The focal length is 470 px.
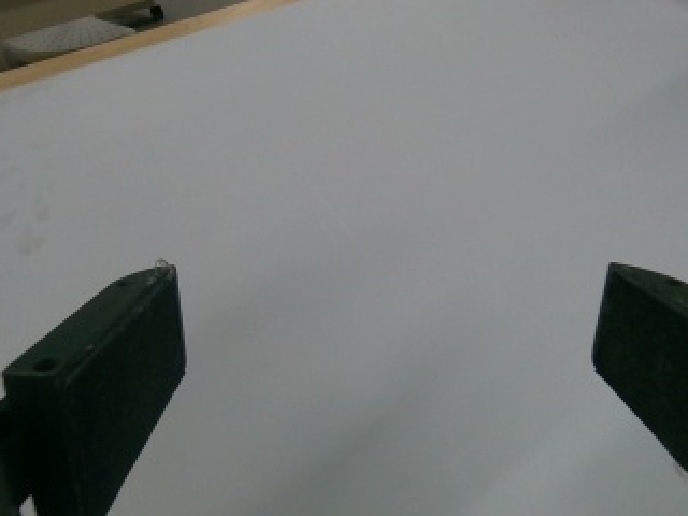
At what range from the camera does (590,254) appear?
7.92 inches

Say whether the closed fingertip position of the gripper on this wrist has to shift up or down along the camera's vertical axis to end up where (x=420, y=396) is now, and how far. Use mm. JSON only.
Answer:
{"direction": "down", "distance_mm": 41}

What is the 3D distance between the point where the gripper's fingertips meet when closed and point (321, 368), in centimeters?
7.0

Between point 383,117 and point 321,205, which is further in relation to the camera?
point 383,117

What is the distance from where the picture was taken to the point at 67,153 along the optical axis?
10.78 inches

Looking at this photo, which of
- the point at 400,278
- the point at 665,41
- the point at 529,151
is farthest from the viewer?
the point at 665,41

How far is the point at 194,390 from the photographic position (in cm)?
16.9

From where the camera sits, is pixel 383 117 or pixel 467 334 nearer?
pixel 467 334

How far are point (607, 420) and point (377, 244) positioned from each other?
11.1cm

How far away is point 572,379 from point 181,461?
0.137 m

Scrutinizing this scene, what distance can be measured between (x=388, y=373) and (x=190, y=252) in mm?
108

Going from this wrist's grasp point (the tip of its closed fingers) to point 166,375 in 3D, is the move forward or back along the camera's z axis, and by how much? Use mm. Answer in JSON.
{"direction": "back", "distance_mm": 30}

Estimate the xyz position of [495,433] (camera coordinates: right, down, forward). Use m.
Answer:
(0.050, 0.058, 0.154)

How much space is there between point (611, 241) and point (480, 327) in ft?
0.252

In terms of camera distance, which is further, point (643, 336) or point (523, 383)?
point (523, 383)

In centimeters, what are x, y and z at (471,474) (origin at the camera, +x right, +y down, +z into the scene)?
(4.0, 6.8, 14.6)

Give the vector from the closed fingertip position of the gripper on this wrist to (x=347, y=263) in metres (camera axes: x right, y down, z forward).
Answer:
(-0.007, -0.005, 0.093)

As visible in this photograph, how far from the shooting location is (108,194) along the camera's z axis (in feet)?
0.807

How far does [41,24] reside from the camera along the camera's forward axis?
1147 mm

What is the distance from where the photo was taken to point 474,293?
0.192 m

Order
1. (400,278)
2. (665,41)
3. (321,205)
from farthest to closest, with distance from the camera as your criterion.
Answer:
(665,41), (321,205), (400,278)

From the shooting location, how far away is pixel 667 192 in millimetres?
225

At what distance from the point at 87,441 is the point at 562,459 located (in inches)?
5.48

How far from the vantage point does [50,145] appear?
0.281m

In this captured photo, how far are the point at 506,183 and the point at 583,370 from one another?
10.5 centimetres

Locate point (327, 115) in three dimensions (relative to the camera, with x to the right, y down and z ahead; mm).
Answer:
(-10, -88, 287)

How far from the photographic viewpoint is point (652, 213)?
21.6 cm
